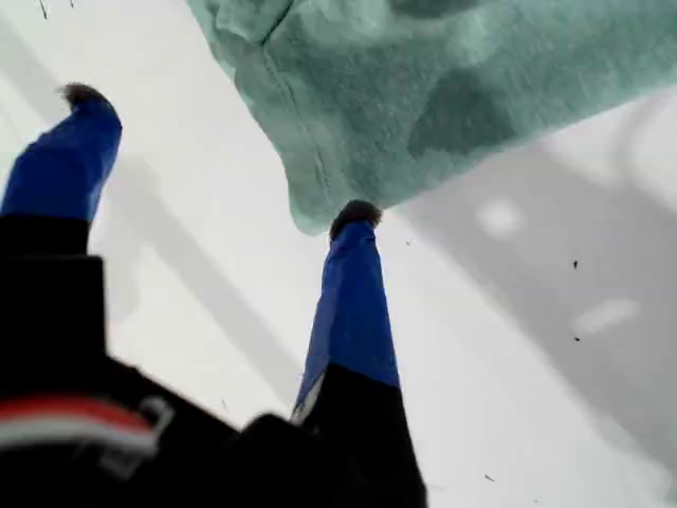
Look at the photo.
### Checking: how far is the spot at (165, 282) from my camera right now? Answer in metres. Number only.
0.272

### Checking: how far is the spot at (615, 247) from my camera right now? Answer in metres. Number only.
0.139

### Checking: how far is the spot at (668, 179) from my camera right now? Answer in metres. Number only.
0.126

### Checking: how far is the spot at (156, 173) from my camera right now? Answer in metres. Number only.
0.228

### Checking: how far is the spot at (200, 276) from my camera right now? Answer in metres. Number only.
0.253

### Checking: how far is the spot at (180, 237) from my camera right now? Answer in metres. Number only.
0.244

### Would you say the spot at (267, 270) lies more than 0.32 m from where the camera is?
No

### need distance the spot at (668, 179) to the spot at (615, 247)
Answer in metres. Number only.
0.022

